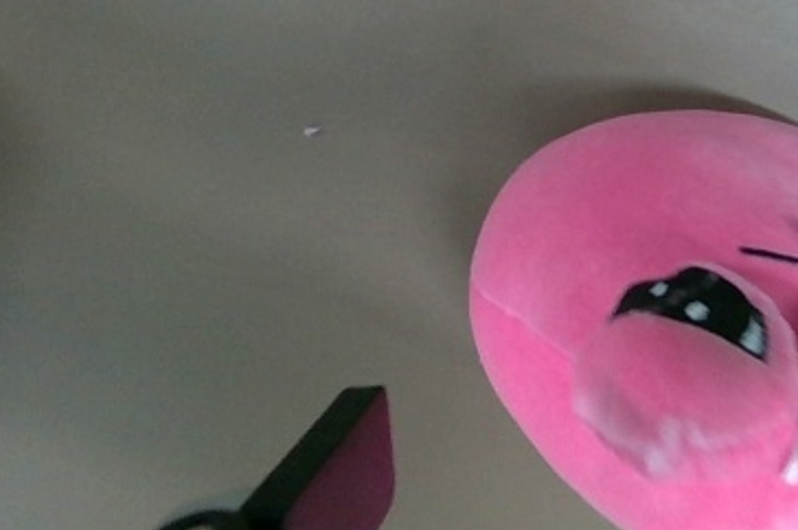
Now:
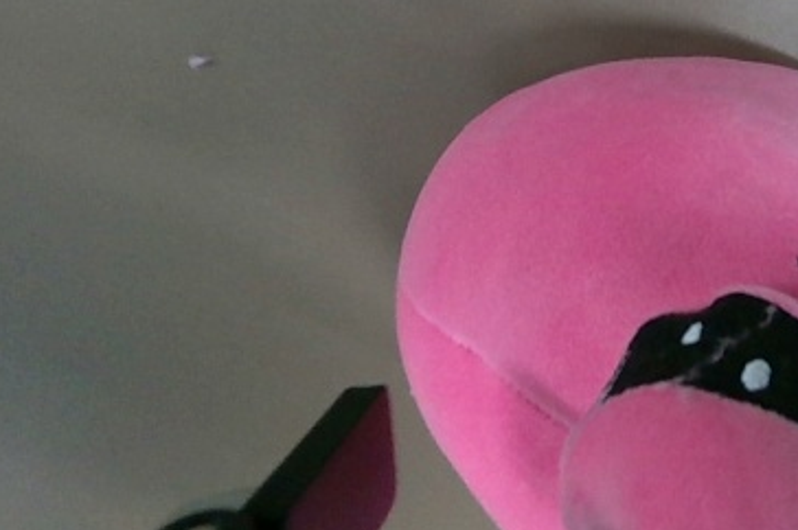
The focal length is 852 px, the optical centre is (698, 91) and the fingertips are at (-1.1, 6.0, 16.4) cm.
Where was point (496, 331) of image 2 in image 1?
[534, 304]
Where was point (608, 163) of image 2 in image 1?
[611, 185]
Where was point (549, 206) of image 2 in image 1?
[570, 217]
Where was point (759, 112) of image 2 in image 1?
[722, 148]
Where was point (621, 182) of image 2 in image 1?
[619, 198]
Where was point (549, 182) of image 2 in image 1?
[571, 201]
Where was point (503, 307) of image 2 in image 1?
[538, 287]
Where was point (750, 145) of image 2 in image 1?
[712, 170]
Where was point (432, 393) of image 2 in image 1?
[491, 351]
